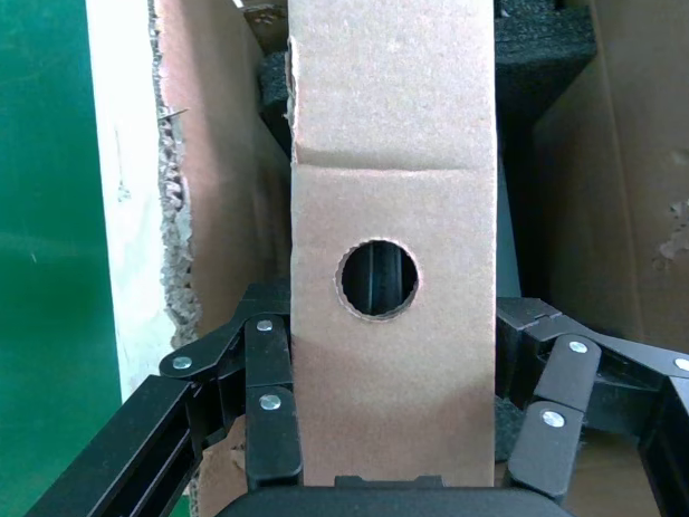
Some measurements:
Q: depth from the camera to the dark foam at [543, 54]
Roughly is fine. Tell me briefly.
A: The depth is 14 inches.
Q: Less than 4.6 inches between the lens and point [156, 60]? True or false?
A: false
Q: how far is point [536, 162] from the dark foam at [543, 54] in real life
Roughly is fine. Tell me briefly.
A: About 6 inches apart.
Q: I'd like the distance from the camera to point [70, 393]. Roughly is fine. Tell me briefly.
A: Roughly 44 inches from the viewpoint.
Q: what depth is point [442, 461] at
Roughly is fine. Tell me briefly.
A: Its depth is about 5 inches.
